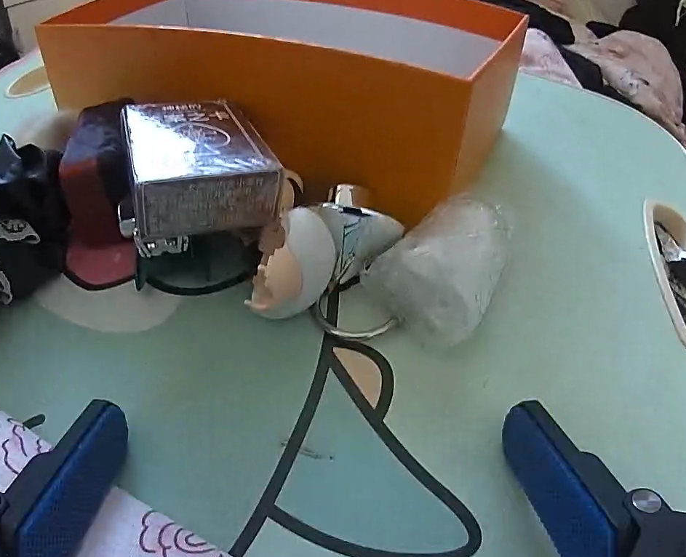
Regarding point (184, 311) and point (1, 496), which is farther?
point (184, 311)

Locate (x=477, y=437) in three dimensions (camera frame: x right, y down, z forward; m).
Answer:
(0.041, 0.047, 0.124)

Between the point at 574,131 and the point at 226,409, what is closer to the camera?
the point at 226,409

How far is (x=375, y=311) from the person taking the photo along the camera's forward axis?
6.04 inches

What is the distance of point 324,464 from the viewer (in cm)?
11.7

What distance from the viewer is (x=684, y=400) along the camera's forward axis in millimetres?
131

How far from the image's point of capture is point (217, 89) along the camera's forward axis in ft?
0.537

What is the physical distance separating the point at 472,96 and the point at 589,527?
4.77 inches

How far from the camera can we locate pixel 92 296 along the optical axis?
15.1 centimetres

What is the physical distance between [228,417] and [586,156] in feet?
0.780

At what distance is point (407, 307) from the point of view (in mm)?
145

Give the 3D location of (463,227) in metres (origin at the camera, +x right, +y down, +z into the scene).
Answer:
(0.041, -0.017, 0.149)

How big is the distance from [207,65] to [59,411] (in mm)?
139

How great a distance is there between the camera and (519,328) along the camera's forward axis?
5.97 inches

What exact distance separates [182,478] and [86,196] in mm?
103

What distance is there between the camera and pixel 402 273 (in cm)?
14.0

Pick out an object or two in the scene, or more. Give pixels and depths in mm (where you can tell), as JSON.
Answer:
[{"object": "brown card box", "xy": [198, 169], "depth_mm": 119}, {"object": "metal ring", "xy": [356, 324]}]

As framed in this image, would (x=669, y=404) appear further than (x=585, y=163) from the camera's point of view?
No
